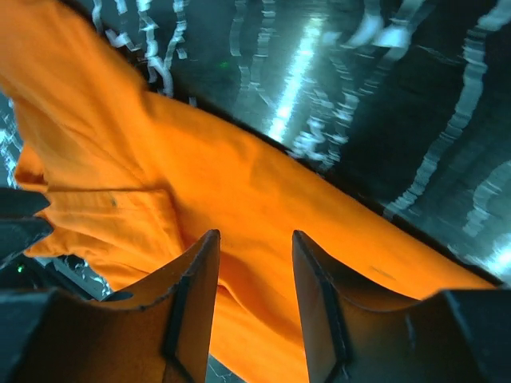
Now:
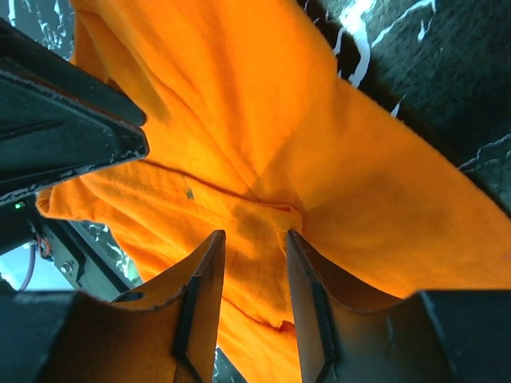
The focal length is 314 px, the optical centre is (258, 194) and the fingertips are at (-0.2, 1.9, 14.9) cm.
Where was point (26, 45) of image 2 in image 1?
out of view
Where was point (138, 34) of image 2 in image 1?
[45, 101]
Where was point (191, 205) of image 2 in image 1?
[115, 210]
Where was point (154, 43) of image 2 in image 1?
[55, 104]
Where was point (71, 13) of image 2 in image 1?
[12, 109]
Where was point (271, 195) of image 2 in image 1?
[153, 183]
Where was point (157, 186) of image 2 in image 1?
[94, 204]
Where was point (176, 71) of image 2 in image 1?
[74, 117]
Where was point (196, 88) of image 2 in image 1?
[88, 123]
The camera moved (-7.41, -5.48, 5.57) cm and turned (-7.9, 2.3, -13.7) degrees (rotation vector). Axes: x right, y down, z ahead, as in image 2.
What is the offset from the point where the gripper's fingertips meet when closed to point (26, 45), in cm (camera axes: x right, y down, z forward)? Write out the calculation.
In image 1: out of view, so can't triangulate
Depth ≈ 13.7 cm
Right of the camera ≈ -10.3 cm
Down from the camera ≈ -6.6 cm
From the fingertips = (right, down, depth) − fingertips = (-10.3, -6.6, 13.7) − (-0.2, 1.9, 14.9) = (-10.1, -8.5, -1.2) cm
Between the fingers? no
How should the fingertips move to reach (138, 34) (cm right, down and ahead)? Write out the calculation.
In image 1: (45, 101)
Lens distortion: small
Corrected for the turn = (45, 101) rotated by (7.9, -2.3, 13.7) degrees = (48, -7)
Parallax in x = 48 − 138 = -90 px
Pixels from centre = 48 − 258 = -210 px
Depth = (focal length × move right − pixels from centre × move ahead) / parallax = (314 × (-7.41) − (-210) × 5.57) / (-90) = (-2326.74 − (-1169.7)) / (-90) = -1157.04 / (-90) = 12.9 cm
Right of the camera = (x − centre x) × depth / focal length = (138 − 258) × 12.9 / 314 = -4.9 cm
Down from the camera = (y − centre y) × depth / focal length = (34 − 194) × 12.9 / 314 = -6.6 cm
From the fingertips = (right, down, depth) − fingertips = (-4.9, -6.6, 12.9) − (-0.2, 1.9, 14.9) = (-4.7, -8.5, -2.0) cm
Between the fingers? no
